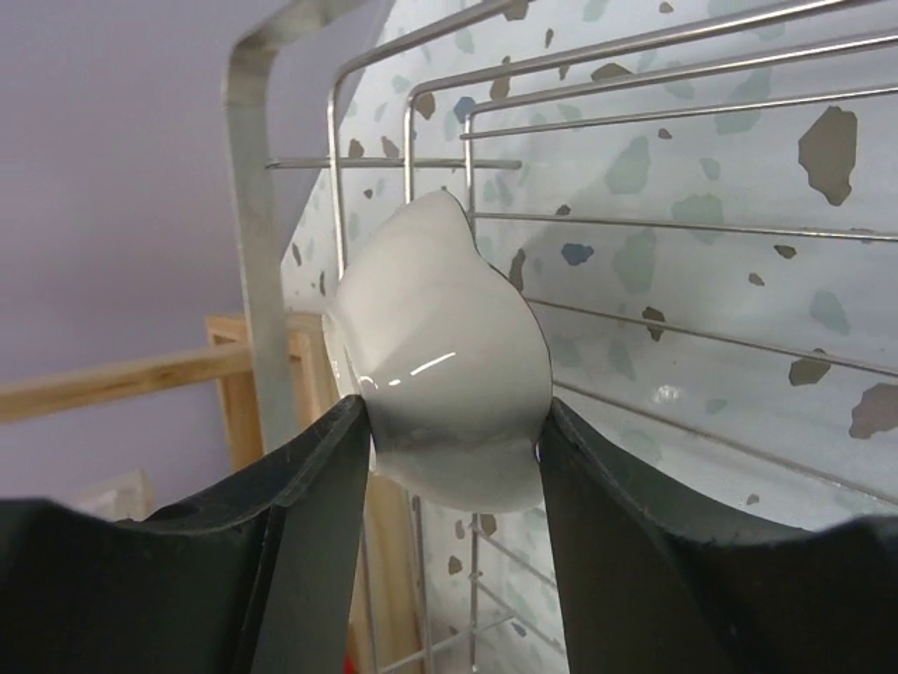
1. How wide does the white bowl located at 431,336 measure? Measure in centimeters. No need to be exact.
5 centimetres
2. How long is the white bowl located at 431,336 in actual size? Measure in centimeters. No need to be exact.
8 centimetres
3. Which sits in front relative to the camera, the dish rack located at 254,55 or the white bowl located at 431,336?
the white bowl
